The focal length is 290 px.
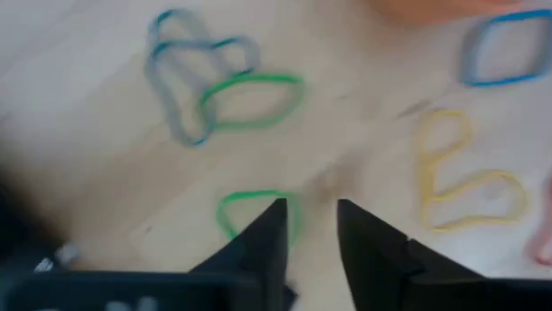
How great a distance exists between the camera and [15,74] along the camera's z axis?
0.200 metres

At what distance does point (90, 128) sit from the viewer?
20.7 cm

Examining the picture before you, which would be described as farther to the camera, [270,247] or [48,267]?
[48,267]

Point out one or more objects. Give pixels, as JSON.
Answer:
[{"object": "green band", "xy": [251, 210]}]

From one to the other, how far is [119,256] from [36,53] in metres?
0.154

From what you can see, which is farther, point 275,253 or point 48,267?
point 48,267

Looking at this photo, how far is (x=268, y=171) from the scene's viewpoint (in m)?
0.213

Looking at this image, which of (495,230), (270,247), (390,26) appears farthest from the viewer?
(495,230)

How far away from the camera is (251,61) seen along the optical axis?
20.1cm

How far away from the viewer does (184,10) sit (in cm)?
19.6

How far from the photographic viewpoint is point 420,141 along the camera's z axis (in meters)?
0.211

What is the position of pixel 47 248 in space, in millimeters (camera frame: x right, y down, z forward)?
(-169, 69, 214)

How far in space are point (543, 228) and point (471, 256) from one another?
0.058 metres

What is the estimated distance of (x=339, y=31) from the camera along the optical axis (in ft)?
0.652

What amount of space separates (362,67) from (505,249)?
18.1 cm

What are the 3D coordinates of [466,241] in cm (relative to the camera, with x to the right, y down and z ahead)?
(14.7, 6.7, 22.3)

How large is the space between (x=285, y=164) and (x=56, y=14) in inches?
7.22

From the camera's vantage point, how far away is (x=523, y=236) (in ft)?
0.731
